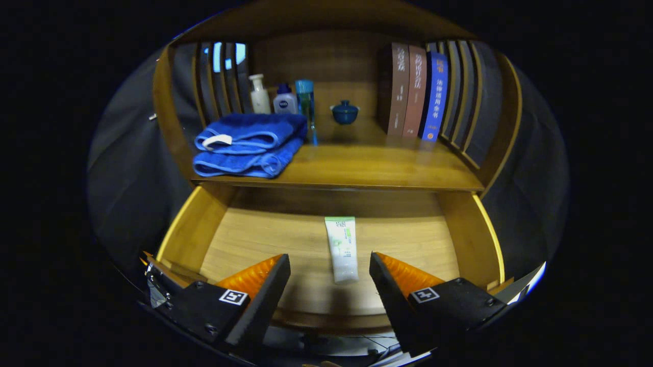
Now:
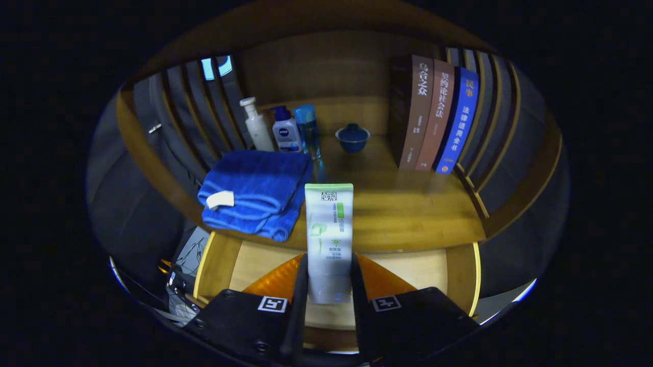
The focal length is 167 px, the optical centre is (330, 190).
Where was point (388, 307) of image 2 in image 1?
on the gripper
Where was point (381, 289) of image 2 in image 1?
on the gripper
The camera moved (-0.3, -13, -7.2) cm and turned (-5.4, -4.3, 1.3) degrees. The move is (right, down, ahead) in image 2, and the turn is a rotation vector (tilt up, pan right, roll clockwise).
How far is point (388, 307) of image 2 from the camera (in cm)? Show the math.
Match in image 1: it moves with the camera, so can't triangulate
Depth by eye ≈ 5.5 cm
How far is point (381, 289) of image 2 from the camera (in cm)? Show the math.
Match in image 1: it moves with the camera, so can't triangulate
Depth by eye ≈ 7.8 cm
